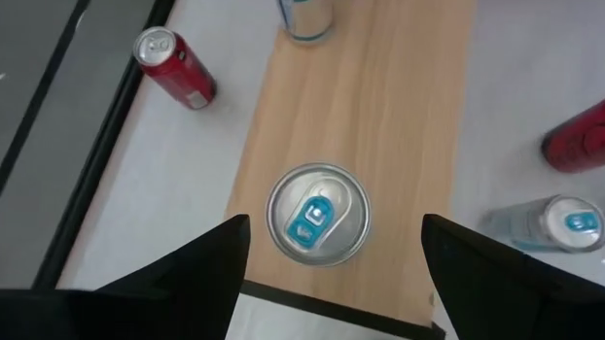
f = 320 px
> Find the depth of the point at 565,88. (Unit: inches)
It's about 16.7 in away.
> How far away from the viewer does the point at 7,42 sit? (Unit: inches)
55.0 in.
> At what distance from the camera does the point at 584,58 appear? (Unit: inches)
The point at 584,58 sits about 17.0 in away.
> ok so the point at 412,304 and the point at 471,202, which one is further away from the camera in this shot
The point at 471,202.
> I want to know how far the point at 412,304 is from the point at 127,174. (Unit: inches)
Close to 17.1 in.
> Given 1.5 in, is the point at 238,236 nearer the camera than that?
nope
